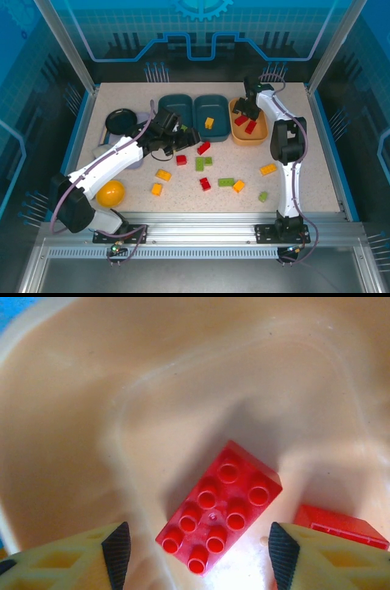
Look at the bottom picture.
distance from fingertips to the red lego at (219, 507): 2 centimeters
